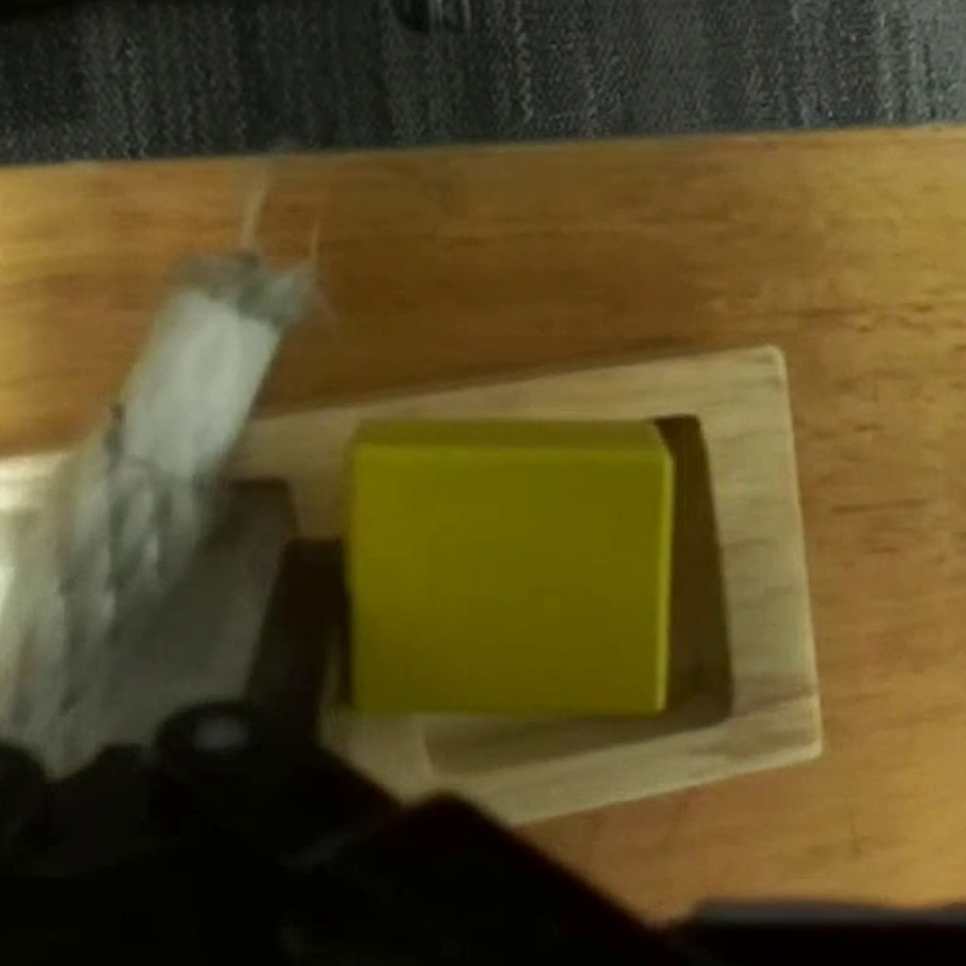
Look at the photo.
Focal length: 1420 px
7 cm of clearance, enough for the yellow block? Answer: yes
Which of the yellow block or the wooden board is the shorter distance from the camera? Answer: The yellow block is closer.
